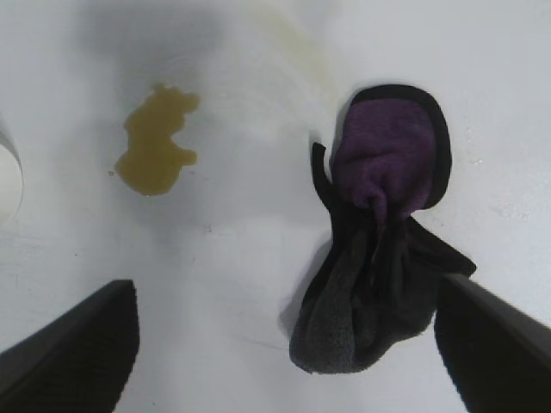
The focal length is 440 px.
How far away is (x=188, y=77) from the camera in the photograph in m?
0.29

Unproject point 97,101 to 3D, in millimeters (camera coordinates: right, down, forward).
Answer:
(-123, -65, 302)

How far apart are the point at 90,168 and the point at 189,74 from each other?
9.5cm

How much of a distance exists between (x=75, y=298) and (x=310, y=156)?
191 mm

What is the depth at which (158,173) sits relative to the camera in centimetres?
29.3

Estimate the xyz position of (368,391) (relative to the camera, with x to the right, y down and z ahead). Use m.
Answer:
(0.055, 0.117, 0.269)

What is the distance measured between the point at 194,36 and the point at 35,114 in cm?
12.7

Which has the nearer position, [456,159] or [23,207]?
[456,159]

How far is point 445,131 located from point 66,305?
0.896ft

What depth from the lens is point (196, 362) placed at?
292 millimetres

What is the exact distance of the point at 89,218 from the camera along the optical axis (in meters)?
0.30

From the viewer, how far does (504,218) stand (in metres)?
0.25

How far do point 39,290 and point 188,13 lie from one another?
0.22 metres

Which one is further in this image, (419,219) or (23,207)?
(23,207)

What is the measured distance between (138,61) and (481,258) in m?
0.24

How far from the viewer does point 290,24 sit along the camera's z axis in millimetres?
271

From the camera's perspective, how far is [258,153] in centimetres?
27.7

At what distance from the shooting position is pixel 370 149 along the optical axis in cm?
25.2

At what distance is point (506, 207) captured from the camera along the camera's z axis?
24.7cm

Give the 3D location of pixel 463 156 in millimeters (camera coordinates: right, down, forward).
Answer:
(104, -23, 250)
